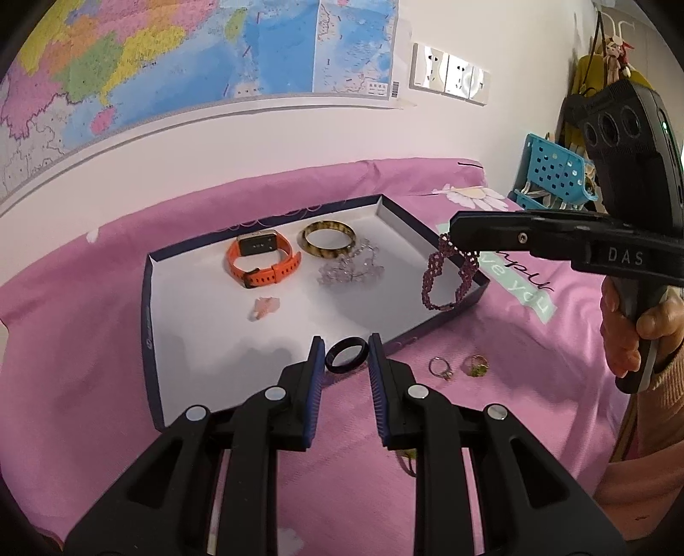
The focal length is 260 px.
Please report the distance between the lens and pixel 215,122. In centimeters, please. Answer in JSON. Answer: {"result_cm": 25.5}
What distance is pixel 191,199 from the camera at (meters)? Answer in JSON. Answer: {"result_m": 0.286}
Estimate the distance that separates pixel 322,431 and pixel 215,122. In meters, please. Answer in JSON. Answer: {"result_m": 0.340}
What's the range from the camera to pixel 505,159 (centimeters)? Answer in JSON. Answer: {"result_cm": 63.8}
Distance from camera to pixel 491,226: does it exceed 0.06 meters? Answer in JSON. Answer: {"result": true}
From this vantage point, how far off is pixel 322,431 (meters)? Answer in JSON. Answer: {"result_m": 0.152}
